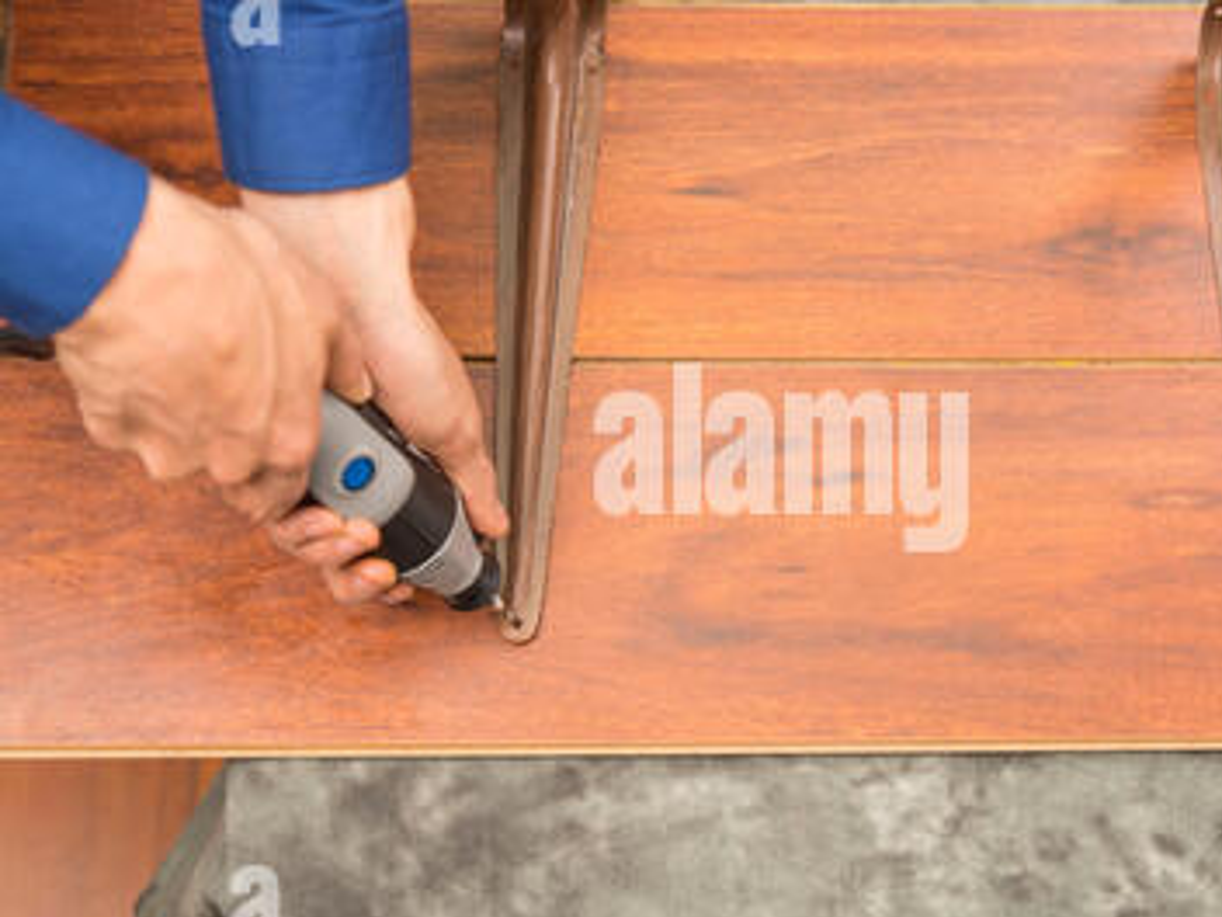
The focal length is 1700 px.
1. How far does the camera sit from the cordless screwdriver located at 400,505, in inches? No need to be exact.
26
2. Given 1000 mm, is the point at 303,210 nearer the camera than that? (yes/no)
yes
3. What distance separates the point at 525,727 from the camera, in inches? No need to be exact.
30
